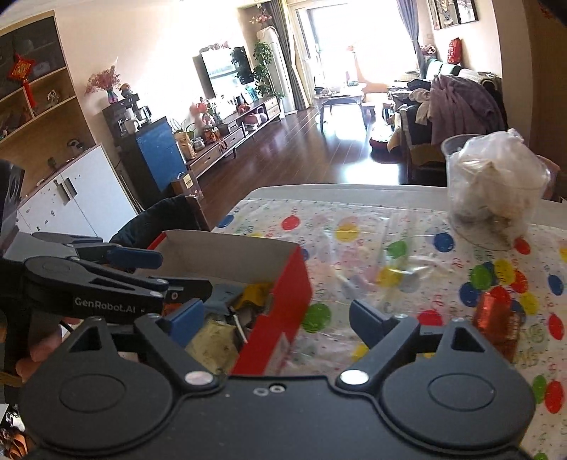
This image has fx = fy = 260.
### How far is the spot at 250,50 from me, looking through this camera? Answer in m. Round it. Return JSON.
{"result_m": 3.6}

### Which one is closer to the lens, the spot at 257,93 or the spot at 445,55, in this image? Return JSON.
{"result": "spot at 445,55"}

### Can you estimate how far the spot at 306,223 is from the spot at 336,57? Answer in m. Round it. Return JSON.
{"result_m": 4.4}

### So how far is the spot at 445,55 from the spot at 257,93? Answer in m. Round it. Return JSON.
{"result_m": 3.1}

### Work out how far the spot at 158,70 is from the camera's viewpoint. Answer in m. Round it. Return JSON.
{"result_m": 2.2}

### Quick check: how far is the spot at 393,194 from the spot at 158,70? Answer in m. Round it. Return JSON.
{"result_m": 2.9}

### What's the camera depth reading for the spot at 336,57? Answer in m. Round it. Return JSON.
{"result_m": 3.6}

